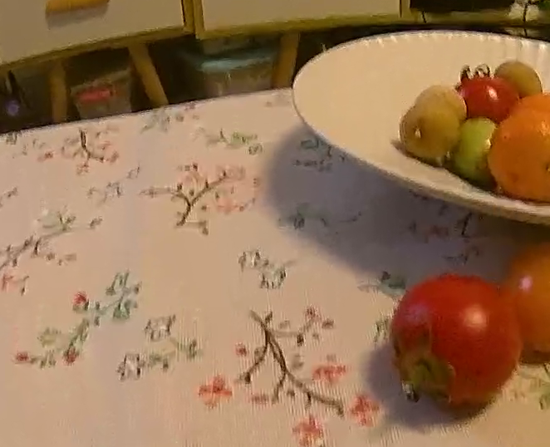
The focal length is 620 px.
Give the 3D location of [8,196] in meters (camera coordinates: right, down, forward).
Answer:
(-0.140, -0.020, 0.307)

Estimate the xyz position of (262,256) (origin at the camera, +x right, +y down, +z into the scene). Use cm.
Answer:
(-0.5, 1.2, 23.3)

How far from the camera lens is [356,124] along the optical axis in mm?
265

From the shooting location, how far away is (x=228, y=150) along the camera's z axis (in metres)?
0.312

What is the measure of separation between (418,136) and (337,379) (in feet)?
0.364

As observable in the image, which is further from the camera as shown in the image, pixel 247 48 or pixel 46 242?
pixel 247 48

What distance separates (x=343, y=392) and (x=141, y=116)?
249 mm

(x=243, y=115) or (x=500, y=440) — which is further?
(x=243, y=115)

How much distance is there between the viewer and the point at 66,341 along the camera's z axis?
8.16 inches

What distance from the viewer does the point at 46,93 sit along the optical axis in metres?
1.186

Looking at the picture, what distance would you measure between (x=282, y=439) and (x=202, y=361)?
4.1cm

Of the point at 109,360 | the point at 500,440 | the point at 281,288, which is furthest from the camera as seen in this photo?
the point at 281,288

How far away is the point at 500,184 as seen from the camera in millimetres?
227

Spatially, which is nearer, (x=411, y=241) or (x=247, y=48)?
(x=411, y=241)

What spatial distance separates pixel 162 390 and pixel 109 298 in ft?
0.178

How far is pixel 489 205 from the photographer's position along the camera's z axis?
17.8 centimetres

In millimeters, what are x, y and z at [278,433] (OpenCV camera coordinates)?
(1, 58, 166)

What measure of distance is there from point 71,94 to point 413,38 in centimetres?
97.8

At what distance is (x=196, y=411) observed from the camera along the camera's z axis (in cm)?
17.4

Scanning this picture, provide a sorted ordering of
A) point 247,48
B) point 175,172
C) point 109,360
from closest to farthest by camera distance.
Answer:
point 109,360, point 175,172, point 247,48

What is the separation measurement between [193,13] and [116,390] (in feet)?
3.247

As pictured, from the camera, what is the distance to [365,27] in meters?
1.141

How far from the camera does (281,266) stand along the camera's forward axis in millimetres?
227
